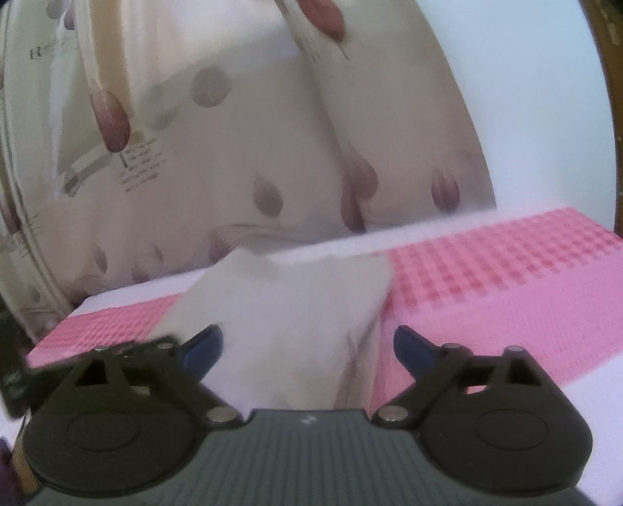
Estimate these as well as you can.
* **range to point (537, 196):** 42.0 cm.
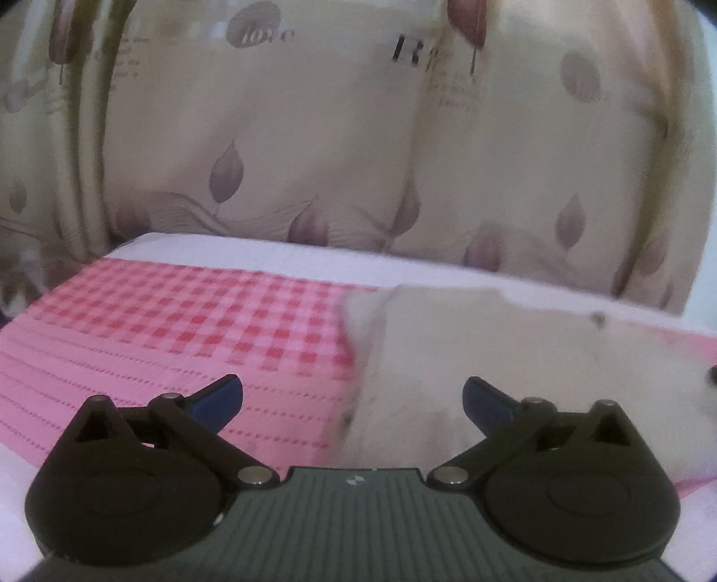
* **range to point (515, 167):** 39.1 cm.
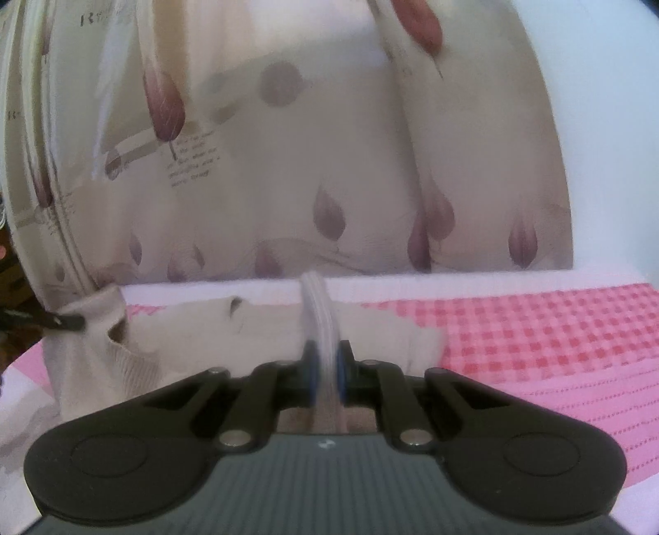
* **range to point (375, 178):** 44.2 cm.
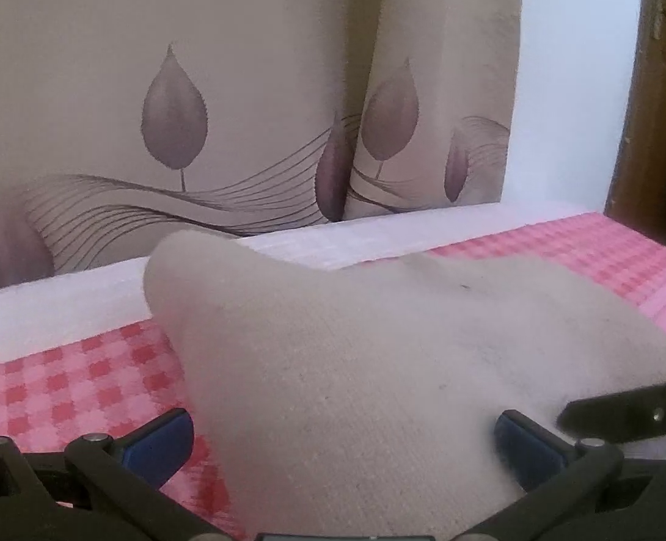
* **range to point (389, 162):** 40.7 cm.
